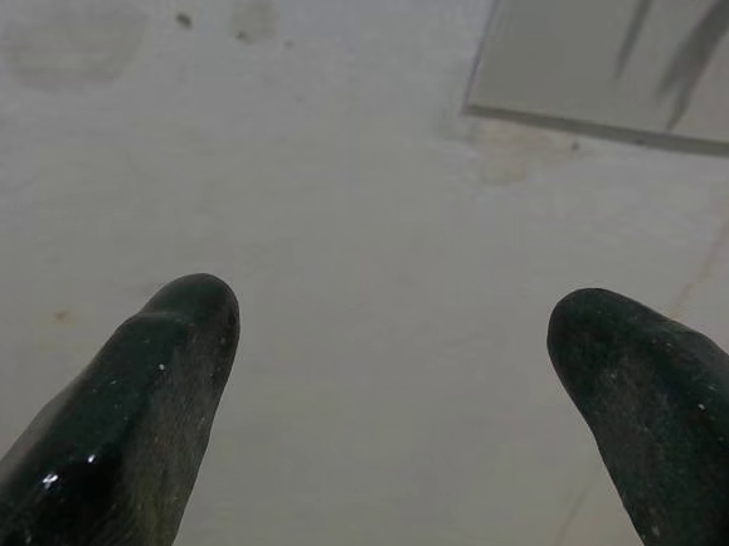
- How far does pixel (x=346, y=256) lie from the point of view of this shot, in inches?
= 16.6
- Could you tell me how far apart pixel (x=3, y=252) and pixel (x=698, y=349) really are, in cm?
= 42.3
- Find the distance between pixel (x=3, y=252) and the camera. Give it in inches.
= 14.3
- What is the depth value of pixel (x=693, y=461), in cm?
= 6.5
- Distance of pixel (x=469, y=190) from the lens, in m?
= 0.419
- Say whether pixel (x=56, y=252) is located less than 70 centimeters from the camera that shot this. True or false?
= True
